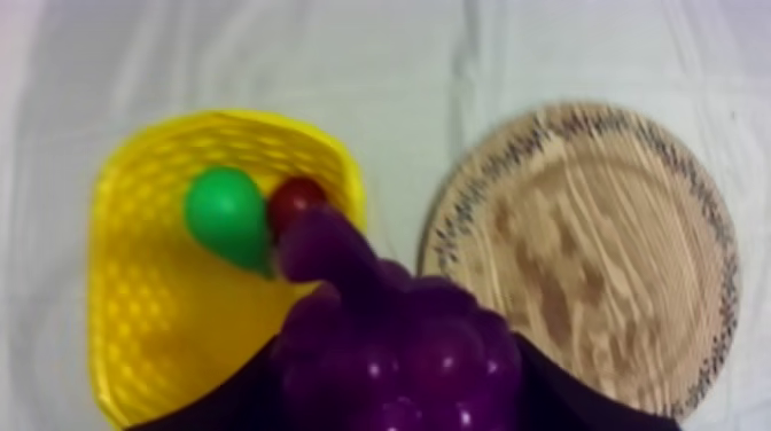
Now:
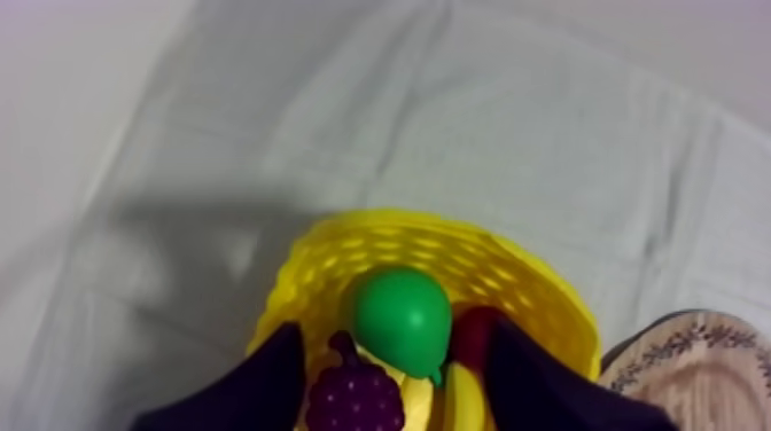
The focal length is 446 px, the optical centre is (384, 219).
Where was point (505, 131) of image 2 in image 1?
[281, 25]
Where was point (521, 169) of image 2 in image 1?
[302, 50]
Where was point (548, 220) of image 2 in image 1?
[340, 82]
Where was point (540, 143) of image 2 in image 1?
[317, 21]
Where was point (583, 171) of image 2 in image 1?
[365, 27]
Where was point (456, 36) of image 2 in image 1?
out of view
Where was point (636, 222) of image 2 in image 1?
[436, 51]
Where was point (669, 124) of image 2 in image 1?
out of view
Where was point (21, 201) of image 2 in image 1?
out of view
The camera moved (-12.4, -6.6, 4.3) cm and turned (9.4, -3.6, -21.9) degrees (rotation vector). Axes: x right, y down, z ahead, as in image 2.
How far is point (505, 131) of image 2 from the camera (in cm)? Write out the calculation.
Match in image 1: (281, 25)
Lens distortion: too large to triangulate
Depth ≈ 40.5 cm
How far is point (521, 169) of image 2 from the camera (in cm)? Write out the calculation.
Match in image 1: (302, 50)
Lens distortion: too large to triangulate
Depth ≈ 39.2 cm
